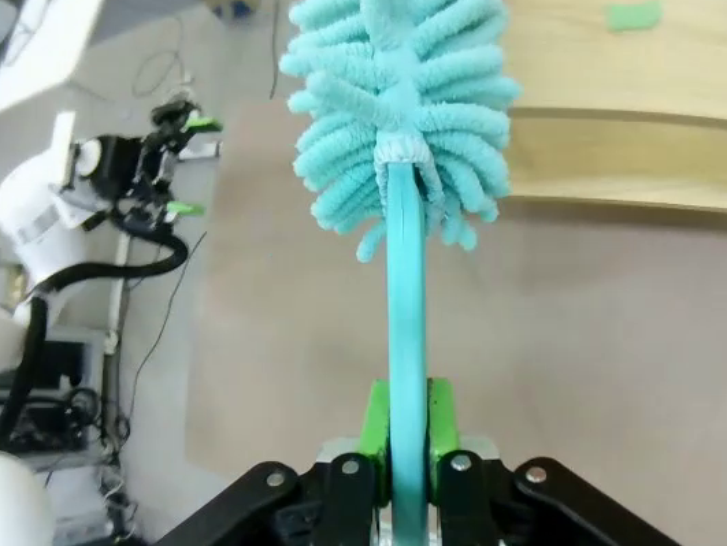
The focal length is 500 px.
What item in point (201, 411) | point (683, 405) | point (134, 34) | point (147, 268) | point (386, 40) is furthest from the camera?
point (134, 34)

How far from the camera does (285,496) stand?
9.9 centimetres

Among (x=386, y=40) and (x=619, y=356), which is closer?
(x=386, y=40)

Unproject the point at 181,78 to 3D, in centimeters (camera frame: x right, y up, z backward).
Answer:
(-86.0, 90.5, -208.7)

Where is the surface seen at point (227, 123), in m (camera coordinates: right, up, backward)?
(-0.231, 0.252, -0.792)

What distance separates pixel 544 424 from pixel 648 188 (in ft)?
1.004

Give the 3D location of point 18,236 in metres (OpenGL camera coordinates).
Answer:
(-0.431, 0.044, -0.511)

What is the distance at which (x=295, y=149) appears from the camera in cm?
72.9

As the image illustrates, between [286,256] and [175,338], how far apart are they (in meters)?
1.395

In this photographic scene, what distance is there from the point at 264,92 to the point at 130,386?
1381 mm

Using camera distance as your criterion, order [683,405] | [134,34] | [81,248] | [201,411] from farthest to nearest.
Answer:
[134,34], [201,411], [81,248], [683,405]

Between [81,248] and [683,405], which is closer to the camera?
[683,405]

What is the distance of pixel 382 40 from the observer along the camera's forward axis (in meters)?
0.113

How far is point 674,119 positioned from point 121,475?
235.8 cm

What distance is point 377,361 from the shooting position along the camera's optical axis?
0.638m

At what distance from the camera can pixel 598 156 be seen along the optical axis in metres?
0.409

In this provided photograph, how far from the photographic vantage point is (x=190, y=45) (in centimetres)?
209.5

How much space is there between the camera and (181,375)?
1.870 meters

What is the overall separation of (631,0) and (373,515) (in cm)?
31.0

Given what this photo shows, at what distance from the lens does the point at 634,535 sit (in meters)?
0.076

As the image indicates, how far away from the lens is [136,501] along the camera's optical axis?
6.246 feet

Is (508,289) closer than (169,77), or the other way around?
(508,289)

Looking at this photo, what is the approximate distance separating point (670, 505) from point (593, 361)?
0.700 ft
